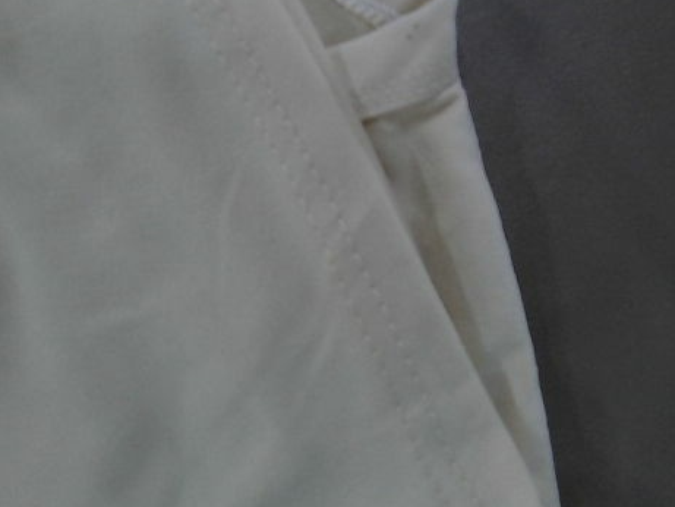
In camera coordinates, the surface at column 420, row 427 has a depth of 14.6 centimetres.
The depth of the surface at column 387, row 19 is 14.8 centimetres.
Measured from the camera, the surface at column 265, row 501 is 15.1 centimetres away.
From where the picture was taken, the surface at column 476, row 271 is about 14.7 centimetres away.
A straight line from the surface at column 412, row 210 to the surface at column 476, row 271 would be 1.9 centimetres long.
